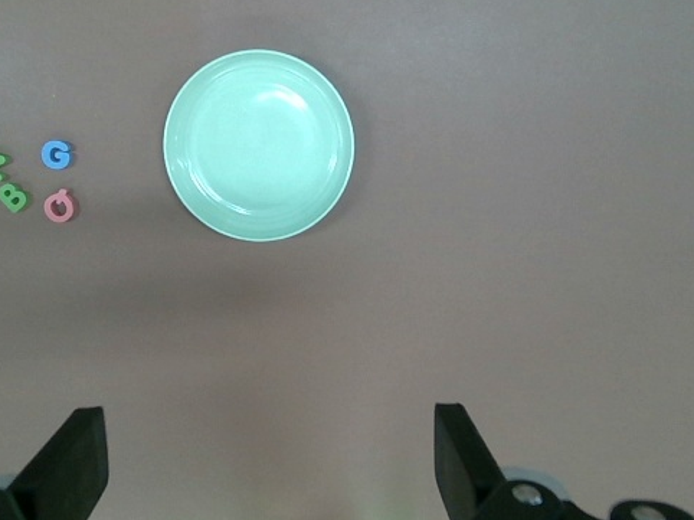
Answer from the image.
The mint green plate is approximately 0.20 meters in width.
